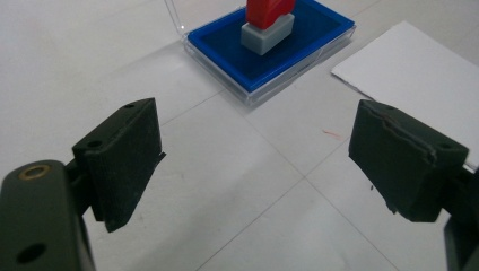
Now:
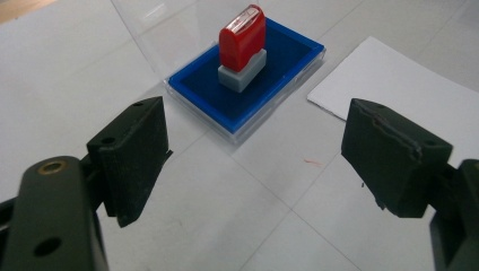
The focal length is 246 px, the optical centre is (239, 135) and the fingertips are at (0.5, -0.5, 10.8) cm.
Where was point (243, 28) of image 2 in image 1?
out of view
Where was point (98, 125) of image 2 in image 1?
[109, 74]
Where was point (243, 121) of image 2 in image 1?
[261, 83]
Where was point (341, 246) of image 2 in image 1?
[356, 221]
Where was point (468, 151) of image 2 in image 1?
out of view
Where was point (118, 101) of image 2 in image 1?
[132, 52]
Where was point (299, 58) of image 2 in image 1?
[327, 30]
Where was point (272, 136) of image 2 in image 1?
[291, 103]
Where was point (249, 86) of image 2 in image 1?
[271, 50]
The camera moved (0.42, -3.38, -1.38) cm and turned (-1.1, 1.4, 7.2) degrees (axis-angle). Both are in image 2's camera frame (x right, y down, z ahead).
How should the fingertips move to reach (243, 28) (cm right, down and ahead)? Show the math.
Match in image 1: out of view, so can't triangulate
Depth by eye ≈ 18.5 cm
Right of the camera = (x - centre x) · depth / focal length = (243 - 239) · 18.5 / 246 = 0.3 cm
Down from the camera = (y - centre y) · depth / focal length = (28 - 135) · 18.5 / 246 = -8.0 cm
From the fingertips = (right, down, depth) - fingertips = (0.3, -8.0, 18.5) - (0.5, -0.5, 10.8) = (-0.2, -7.5, 7.7) cm
Between the fingers? no
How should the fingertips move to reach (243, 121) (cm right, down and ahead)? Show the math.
Match in image 1: (261, 83)
Lens distortion: small
With the camera's turn undone = (261, 83) rotated by (1.1, -1.4, -7.2) degrees = (248, 76)
Parallax in y = 76 - 121 = -45 px
Pixels from centre = 76 - 135 = -59 px
Depth = (focal length · move down - pixels from centre · move ahead) / parallax = (246 · (-3.38) - (-59) · (-1.38)) / (-45) = (-831.48 - 81.42) / (-45) = -912.9 / (-45) = 20.3 cm
Right of the camera = (x - centre x) · depth / focal length = (243 - 239) · 20.3 / 246 = 0.3 cm
Down from the camera = (y - centre y) · depth / focal length = (121 - 135) · 20.3 / 246 = -1.2 cm
From the fingertips = (right, down, depth) - fingertips = (0.3, -1.2, 20.3) - (0.5, -0.5, 10.8) = (-0.2, -0.7, 9.5) cm
Between the fingers? no
